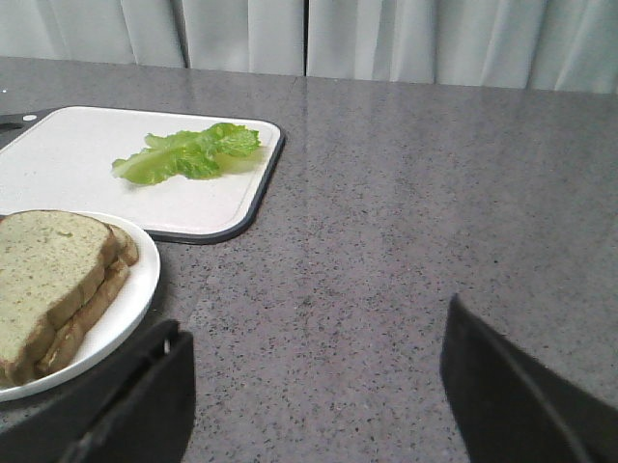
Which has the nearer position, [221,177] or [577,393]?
[577,393]

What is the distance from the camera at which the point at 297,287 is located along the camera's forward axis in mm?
378

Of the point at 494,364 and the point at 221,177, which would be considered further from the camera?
the point at 221,177

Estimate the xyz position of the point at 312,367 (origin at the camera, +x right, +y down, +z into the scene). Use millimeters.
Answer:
(4, 98, 319)

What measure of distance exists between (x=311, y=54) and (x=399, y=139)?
24.2 centimetres

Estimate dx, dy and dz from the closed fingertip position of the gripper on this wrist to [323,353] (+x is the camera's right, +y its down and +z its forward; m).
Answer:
(0.009, 0.060, 0.211)

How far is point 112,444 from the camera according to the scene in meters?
0.07

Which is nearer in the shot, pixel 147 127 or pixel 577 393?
pixel 577 393

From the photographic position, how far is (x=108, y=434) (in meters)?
0.07

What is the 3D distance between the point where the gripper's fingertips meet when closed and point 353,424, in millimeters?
195

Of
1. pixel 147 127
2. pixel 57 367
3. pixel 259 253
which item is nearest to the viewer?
pixel 57 367

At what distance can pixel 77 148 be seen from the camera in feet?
1.79

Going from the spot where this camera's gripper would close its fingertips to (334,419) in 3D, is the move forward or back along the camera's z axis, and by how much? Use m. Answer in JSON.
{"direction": "forward", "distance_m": 0.173}

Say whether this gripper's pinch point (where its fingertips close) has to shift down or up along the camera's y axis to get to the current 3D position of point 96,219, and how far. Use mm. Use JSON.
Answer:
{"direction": "up", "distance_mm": 33}

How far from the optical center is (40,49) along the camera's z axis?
79.5 centimetres

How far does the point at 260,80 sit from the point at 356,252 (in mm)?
424

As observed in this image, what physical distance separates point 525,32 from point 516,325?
1.636 feet

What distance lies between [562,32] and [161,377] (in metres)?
0.76

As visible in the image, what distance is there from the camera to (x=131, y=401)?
0.08 metres

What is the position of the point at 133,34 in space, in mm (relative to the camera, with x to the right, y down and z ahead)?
(-271, -293, 753)

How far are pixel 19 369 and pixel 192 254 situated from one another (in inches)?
6.19

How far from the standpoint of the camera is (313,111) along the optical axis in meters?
0.65

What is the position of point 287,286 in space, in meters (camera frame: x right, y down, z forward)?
(-0.015, 0.053, 0.379)

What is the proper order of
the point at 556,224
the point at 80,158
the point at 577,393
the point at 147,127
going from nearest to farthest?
the point at 577,393
the point at 556,224
the point at 80,158
the point at 147,127

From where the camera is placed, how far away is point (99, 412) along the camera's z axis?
75 millimetres

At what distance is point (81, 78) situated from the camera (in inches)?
28.84

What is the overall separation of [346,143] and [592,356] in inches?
13.63
